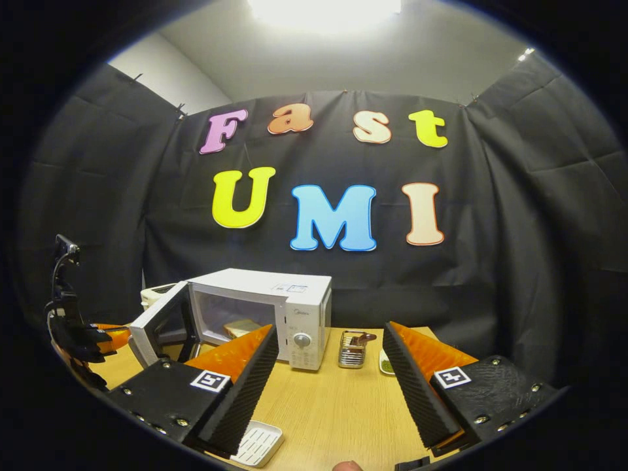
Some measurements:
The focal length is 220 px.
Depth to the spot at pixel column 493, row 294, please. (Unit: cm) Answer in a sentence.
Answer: Measured from the camera, the spot at pixel column 493, row 294 is 60.6 centimeters away.
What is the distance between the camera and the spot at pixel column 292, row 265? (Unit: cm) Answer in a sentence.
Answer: The range from the camera to the spot at pixel column 292, row 265 is 85.1 centimeters.
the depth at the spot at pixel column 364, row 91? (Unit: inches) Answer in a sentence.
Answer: Seen from the camera, the spot at pixel column 364, row 91 lies at a depth of 34.9 inches.
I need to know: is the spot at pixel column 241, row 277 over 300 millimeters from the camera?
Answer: yes
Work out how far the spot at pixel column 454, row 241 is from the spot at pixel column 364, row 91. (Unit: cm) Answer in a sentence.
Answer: distance from the spot at pixel column 454, row 241 to the spot at pixel column 364, row 91 is roughly 100.3 centimeters
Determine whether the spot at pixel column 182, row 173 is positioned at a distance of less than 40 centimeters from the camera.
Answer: no
